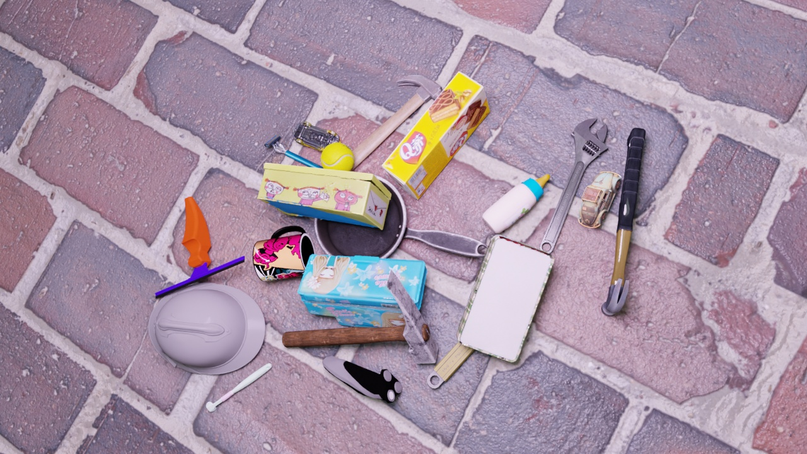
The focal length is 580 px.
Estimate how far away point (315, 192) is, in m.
1.04
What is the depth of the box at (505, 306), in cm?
101.8
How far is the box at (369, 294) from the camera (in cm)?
109.2
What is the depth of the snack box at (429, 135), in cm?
110.1
